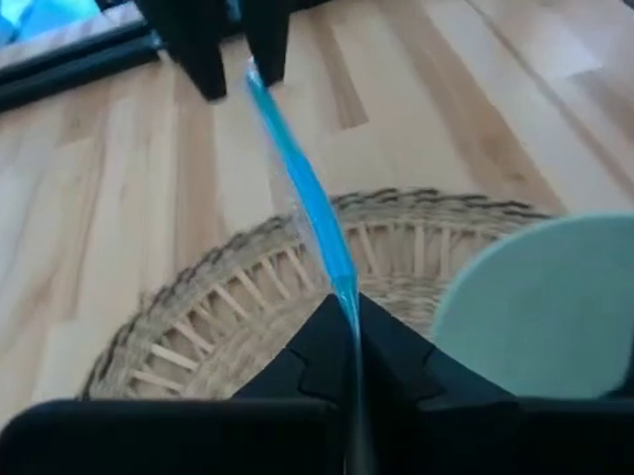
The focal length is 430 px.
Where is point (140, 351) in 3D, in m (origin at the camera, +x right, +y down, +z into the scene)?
(-0.111, 0.072, 0.266)

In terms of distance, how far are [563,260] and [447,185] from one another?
0.408 feet

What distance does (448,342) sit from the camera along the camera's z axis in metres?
0.155

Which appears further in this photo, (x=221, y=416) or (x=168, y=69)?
(x=168, y=69)

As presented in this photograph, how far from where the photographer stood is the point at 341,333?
3.22 inches

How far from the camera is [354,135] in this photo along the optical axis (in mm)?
340

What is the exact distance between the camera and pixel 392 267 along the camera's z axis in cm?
26.0

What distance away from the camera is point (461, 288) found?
0.522ft

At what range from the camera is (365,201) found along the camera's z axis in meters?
0.292

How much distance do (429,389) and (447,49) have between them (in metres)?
0.377

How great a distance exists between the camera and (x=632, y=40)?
32.8 cm

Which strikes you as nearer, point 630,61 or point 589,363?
point 589,363

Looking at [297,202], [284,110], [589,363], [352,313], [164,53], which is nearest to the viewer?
[352,313]

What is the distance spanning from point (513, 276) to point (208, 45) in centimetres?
14.4

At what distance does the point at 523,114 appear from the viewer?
0.310m

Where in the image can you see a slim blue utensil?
[304,211]

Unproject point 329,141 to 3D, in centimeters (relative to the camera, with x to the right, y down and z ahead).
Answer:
(1.0, -7.6, 34.2)

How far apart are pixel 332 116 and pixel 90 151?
0.244m
